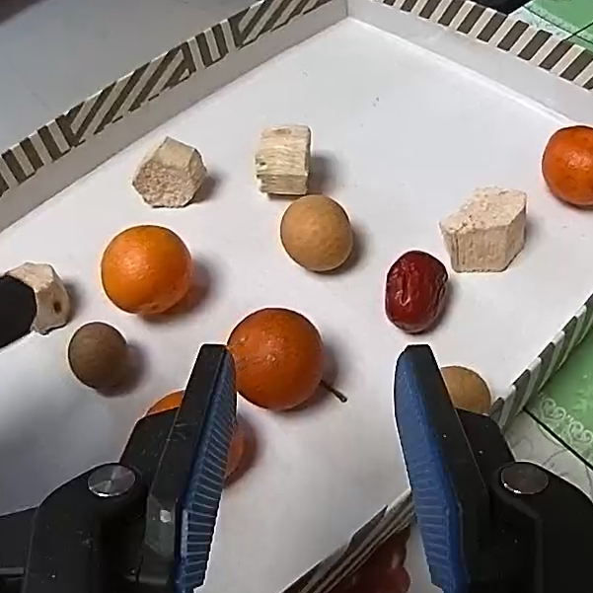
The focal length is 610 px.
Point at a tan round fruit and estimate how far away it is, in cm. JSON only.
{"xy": [313, 233], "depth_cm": 21.4}
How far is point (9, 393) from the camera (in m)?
0.207
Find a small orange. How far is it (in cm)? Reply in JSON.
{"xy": [143, 268], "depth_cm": 20.5}
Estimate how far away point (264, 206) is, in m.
0.254
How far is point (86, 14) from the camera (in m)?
2.794
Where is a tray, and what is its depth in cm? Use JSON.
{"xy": [423, 95], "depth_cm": 28.8}
